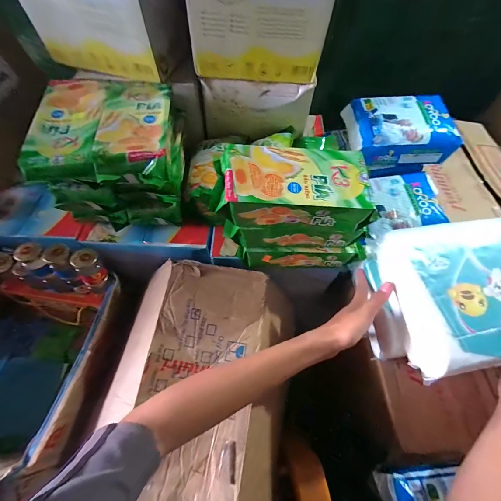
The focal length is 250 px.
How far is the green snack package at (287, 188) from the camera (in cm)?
39.5
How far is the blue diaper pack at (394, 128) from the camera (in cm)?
61.8
